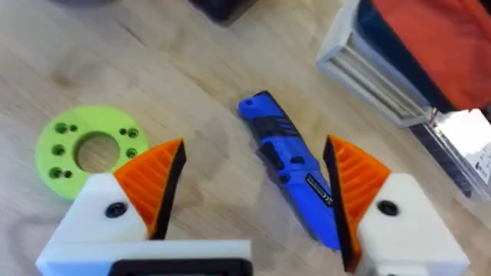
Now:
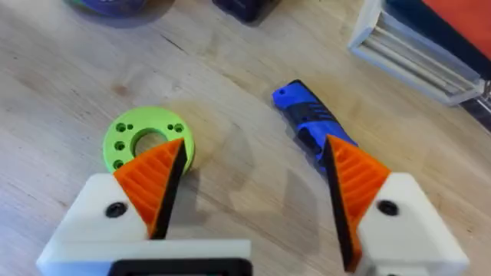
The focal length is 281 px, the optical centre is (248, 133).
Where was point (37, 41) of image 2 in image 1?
out of view
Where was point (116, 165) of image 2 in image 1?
[53, 173]
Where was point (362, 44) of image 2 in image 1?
[330, 60]
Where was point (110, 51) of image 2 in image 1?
[53, 34]
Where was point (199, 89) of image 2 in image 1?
[158, 89]
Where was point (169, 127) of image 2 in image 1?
[122, 132]
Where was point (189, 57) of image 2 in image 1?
[150, 53]
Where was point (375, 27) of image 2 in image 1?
[345, 46]
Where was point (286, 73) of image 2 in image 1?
[254, 81]
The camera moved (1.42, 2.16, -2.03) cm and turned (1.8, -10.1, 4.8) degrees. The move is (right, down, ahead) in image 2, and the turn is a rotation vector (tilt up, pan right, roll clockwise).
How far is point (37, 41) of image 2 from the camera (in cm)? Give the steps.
Match in image 1: out of view, so can't triangulate
Depth ~ 30.8 cm
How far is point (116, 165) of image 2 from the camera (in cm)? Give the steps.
Match in image 1: (53, 173)
Lens distortion: small
Corrected for the turn = (53, 173) rotated by (-1.8, 10.1, -4.8) degrees = (122, 191)
Parallax in y = 191 - 165 = 26 px
Pixels from centre = 191 - 133 = 58 px
Depth = (focal length * move down - pixels from centre * move ahead) / parallax = (281 * 2.16 - 58 * (-2.03)) / 26 = (606.96 - (-117.74)) / 26 = 724.7 / 26 = 27.9 cm
